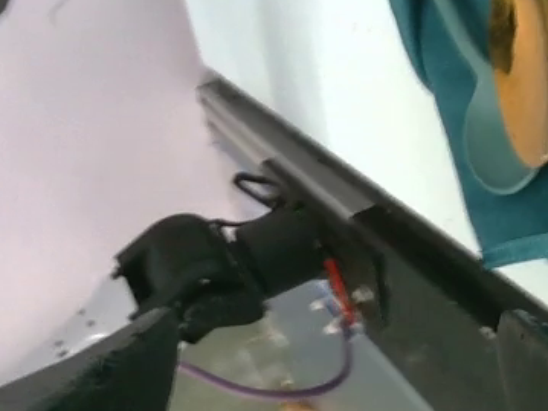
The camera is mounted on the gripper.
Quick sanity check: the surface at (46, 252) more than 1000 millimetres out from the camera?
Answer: no
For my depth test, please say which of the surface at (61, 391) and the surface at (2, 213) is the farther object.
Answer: the surface at (2, 213)
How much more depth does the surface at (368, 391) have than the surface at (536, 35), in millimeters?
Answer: 368 millimetres
